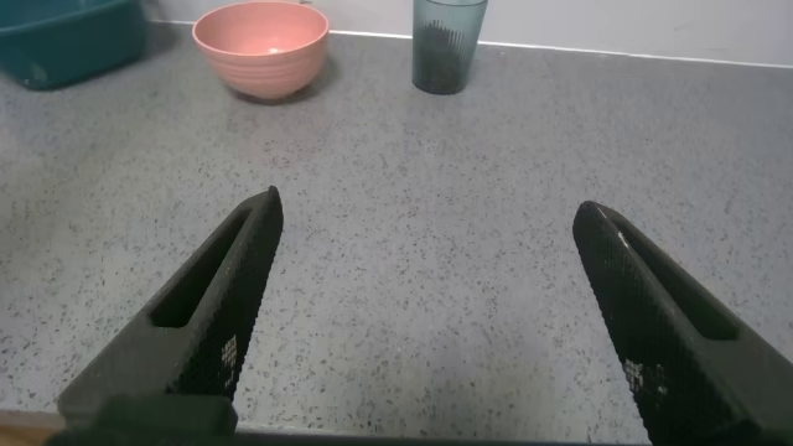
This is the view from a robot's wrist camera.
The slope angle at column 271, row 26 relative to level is 75 degrees.
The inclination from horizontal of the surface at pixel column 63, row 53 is 71 degrees.
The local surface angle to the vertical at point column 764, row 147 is 90 degrees.
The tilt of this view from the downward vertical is 43 degrees.
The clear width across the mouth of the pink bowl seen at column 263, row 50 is 0.134 meters.
